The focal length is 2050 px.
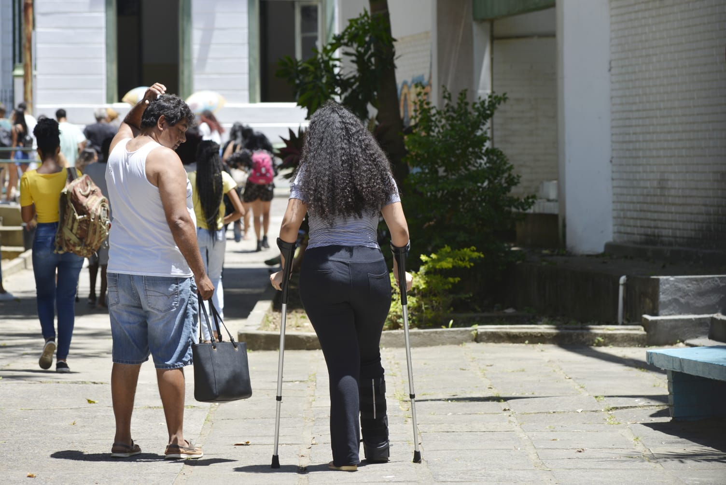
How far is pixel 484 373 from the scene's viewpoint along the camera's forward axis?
15617mm

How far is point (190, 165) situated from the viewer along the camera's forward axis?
17.6 m

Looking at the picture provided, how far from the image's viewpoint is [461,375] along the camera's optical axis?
15.5 m

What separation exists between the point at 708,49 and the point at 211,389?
35.3ft

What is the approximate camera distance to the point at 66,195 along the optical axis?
1596 centimetres

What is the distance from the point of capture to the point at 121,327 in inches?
431

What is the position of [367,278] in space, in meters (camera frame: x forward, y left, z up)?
(10.30, -0.02, -0.18)

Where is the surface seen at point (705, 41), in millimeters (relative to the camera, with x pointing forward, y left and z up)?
(20203, -3382, 1980)

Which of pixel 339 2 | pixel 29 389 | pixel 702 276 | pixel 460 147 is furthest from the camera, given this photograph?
pixel 339 2

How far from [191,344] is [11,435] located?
152cm

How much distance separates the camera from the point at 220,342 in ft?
35.7

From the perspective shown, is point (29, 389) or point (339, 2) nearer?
point (29, 389)

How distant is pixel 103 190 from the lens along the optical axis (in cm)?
2270

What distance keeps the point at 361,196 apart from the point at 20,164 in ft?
87.5

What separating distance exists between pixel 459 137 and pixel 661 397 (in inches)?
305

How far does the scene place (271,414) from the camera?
13.1m

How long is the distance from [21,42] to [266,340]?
37463mm

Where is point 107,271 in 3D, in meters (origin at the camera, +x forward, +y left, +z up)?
(11.13, 1.39, -0.16)

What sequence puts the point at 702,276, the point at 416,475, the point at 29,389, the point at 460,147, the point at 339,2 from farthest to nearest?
the point at 339,2
the point at 460,147
the point at 702,276
the point at 29,389
the point at 416,475

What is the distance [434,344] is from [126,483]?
848 cm

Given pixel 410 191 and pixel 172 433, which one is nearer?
pixel 172 433

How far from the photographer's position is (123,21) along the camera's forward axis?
210ft

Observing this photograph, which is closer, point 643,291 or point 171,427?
point 171,427
